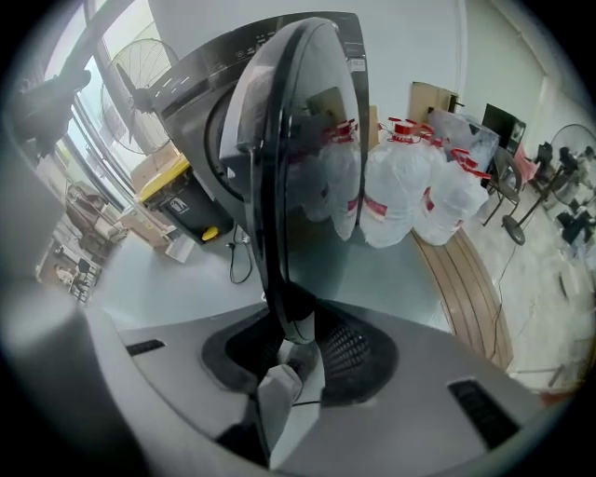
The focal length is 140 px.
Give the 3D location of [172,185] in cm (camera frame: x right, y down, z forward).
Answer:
(-69.7, -26.2, 59.2)

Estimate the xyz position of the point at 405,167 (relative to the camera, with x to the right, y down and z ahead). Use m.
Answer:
(0.362, -0.230, 0.395)

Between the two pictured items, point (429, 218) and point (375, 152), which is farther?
point (429, 218)

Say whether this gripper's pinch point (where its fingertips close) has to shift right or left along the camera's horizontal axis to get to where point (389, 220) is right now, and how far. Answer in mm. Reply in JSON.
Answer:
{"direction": "right", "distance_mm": 414}

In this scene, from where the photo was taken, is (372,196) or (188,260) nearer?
(372,196)

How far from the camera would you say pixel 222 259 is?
89.4 centimetres

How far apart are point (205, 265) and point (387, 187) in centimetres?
116.2

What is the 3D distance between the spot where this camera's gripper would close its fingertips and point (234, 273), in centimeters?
83.9

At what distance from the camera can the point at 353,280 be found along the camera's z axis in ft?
2.133

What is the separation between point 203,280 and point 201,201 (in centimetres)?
52.4

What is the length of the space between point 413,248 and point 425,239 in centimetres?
20.2

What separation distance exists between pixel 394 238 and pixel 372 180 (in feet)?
1.199

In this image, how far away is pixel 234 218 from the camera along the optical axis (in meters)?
0.665

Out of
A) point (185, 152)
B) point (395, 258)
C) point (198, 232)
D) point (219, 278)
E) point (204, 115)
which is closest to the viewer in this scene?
point (204, 115)

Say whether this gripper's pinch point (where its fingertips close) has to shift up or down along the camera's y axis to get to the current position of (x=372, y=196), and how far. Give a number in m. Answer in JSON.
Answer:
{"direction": "up", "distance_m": 0.214}

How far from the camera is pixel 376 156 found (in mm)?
428

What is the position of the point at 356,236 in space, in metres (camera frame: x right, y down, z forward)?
(0.323, 0.014, 0.790)

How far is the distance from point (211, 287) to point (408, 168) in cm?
116.1

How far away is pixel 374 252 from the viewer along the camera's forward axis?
0.712 meters

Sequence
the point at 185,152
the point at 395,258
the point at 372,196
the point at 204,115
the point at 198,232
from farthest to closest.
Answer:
the point at 198,232, the point at 395,258, the point at 372,196, the point at 185,152, the point at 204,115

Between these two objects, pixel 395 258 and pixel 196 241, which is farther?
pixel 196 241

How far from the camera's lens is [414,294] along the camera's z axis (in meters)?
0.541

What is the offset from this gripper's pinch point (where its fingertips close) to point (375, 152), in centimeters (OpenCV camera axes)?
(27.6, -34.5, 32.3)

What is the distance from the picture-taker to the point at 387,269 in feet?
2.108

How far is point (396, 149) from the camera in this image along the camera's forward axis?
395 millimetres

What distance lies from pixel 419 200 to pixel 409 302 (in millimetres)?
468

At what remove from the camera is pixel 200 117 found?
0.298 m
